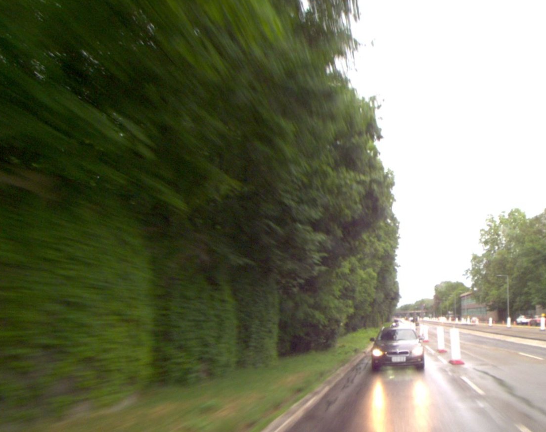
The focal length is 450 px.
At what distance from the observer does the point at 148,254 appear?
1242cm

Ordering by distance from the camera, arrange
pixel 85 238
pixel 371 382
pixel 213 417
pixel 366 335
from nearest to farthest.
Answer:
pixel 213 417, pixel 85 238, pixel 371 382, pixel 366 335

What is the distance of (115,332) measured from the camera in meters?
8.85

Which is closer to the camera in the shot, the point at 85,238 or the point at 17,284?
the point at 17,284

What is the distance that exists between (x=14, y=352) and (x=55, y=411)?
42.4 inches

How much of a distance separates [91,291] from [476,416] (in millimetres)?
7041

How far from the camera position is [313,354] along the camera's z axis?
2190 cm

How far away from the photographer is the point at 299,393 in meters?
9.59

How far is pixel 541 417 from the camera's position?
21.0 feet

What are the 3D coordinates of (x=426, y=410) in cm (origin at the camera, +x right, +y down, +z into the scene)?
(295, 371, 788)

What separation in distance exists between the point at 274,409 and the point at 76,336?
11.3 feet

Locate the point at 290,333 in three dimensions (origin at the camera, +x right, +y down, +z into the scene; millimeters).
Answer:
(924, 5664, 22087)

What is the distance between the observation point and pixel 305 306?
21.0 meters

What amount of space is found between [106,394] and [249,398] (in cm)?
246

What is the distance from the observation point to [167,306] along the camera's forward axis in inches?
484

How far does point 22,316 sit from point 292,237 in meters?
7.13

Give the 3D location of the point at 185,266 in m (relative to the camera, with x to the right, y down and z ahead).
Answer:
(-2.13, 1.42, 12.97)

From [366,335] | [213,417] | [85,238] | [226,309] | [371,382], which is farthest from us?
[366,335]

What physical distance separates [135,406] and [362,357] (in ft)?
39.8

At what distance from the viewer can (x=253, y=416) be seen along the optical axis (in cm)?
731

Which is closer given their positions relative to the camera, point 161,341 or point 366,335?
point 161,341

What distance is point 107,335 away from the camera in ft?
28.7

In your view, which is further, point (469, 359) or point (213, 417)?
point (469, 359)
